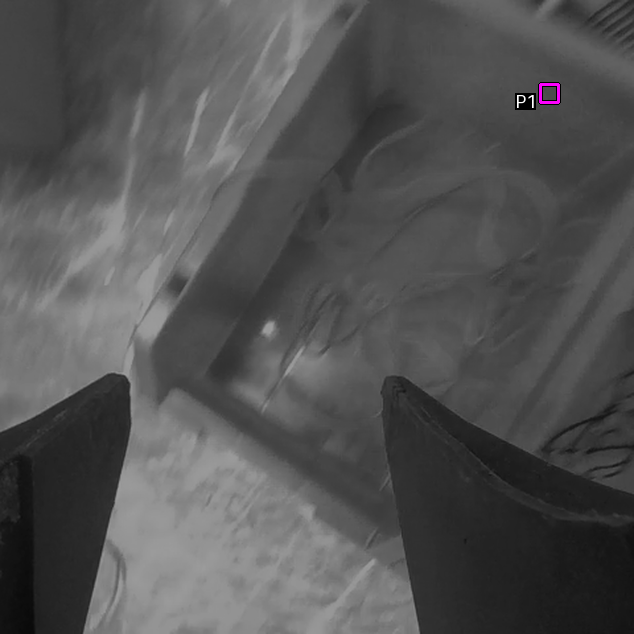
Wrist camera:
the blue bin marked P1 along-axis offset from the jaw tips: 158mm
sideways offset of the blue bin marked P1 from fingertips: Right: 128mm
